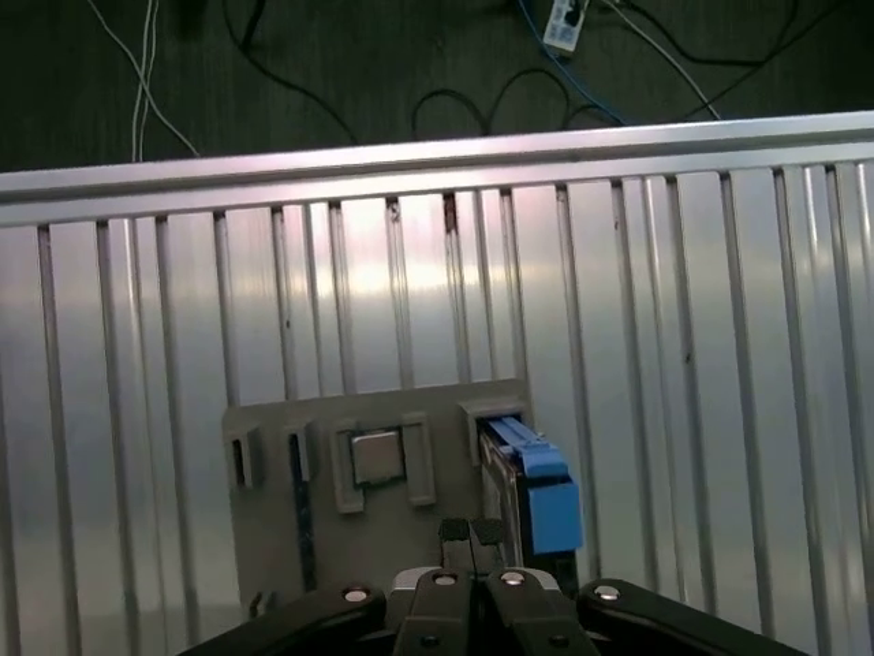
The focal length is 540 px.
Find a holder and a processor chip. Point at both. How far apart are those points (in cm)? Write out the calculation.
Holder: pixel (275, 540), depth ≈ 36.1 cm
Processor chip: pixel (376, 458), depth ≈ 35.5 cm
Gap in the image plane ≈ 8.9 cm
Depth gap = 36.1 − 35.5 = 0.6 cm
Distance = √(gap in the image plane² + depth gap²) = √(8.9² + 0.6²) = 8.9 cm
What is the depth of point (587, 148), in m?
0.381
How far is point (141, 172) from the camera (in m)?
0.370
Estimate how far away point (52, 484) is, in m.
0.363
